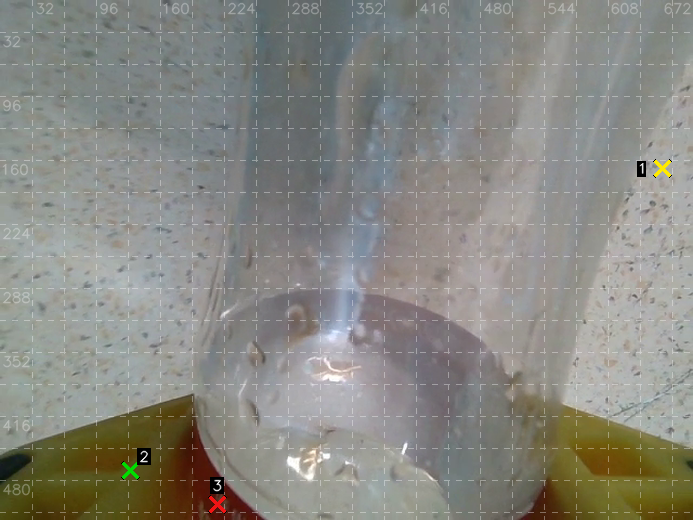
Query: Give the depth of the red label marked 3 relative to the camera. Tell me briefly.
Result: Seen from the camera, the red label marked 3 lies at a depth of 6.8 cm.
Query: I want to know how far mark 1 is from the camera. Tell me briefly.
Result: The range from the camera to mark 1 is 15.4 cm.
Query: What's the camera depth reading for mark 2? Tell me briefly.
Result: The distance from the camera to mark 2 is 6.0 cm.
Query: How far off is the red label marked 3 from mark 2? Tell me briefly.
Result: The real-world distance between mark 2 and the red label marked 3 is approximately 1.6 cm.
